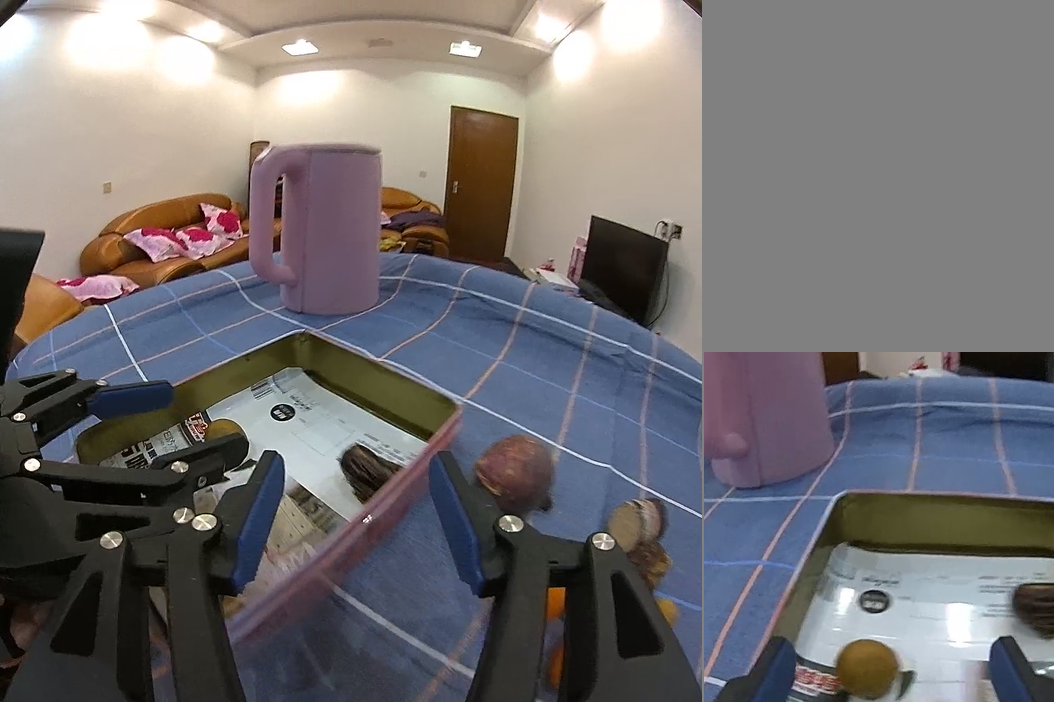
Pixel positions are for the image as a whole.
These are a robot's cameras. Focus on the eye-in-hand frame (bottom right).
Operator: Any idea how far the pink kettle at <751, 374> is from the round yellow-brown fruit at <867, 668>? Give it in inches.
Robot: approx. 10.5 inches
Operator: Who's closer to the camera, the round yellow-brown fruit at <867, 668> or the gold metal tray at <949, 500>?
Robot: the round yellow-brown fruit
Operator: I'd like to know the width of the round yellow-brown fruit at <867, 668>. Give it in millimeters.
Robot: approx. 28 millimeters
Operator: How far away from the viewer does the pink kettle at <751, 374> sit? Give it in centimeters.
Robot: approx. 27.8 centimeters
